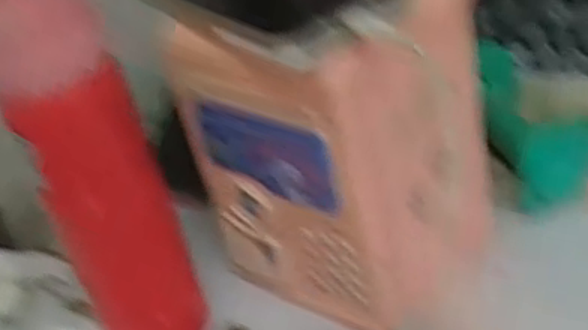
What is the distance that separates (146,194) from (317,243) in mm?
100

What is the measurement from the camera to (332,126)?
42.6cm

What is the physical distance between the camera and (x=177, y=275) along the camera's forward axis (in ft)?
1.725

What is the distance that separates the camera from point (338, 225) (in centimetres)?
46.8

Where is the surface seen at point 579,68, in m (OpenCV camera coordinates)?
(0.233, -0.079, 0.700)

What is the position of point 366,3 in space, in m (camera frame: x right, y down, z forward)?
(0.035, -0.076, 0.415)

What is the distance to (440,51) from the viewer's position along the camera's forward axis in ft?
1.540

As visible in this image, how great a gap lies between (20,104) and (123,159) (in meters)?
0.064

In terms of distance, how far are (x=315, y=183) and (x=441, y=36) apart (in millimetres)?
105

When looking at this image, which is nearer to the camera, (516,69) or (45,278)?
(45,278)

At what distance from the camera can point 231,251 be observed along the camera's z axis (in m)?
0.567

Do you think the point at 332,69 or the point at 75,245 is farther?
the point at 75,245

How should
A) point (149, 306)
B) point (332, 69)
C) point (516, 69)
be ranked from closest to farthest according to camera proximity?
point (332, 69)
point (149, 306)
point (516, 69)

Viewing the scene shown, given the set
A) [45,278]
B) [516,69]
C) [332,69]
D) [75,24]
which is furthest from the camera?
[516,69]

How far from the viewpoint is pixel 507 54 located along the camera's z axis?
2.355 ft

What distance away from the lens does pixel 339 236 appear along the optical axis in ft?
1.549

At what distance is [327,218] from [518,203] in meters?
0.154

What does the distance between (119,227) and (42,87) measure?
3.55 inches

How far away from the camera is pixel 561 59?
709 millimetres

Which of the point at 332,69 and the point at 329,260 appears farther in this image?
the point at 329,260

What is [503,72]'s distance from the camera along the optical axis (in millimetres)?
682

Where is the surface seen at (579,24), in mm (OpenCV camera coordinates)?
(228, -112, 686)

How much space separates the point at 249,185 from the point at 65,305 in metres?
0.175
